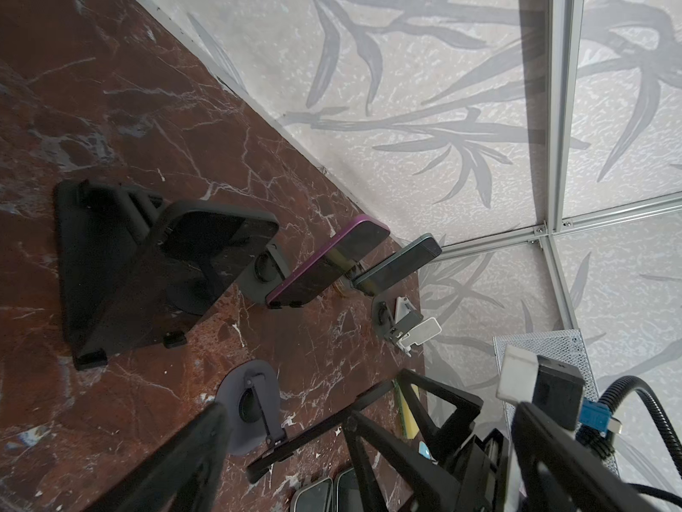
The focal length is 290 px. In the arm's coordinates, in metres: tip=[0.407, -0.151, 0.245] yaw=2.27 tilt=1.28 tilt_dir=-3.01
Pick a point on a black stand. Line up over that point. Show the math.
Black stand: pixel (96, 222)
Going straight down, the gripper lands at: (67, 420)
Offset right in the picture ≈ -0.032 m (as if seen from straight overhead; perspective puts the point's pixel right of the landing spot)
Offset up in the picture ≈ 0.126 m
Picture right, in the arm's axes = (cos(yaw), sin(yaw)) = (cos(2.27), sin(2.27)) = (-0.644, 0.765)
Picture up, in the arm's axes = (-sin(yaw), cos(yaw)) = (-0.765, -0.644)
Move = offset right × picture right + offset up × picture up = -0.032 × (-0.644, 0.765) + 0.126 × (-0.765, -0.644) = (-0.076, -0.106) m
Target = tip + move = (0.407, -0.151) + (-0.076, -0.106) = (0.331, -0.257) m
Distance to move = √((-0.076)² + (-0.106)²) = 0.130 m
Already lined up (within 0.02 m)? 0.130 ≥ 0.02, so no
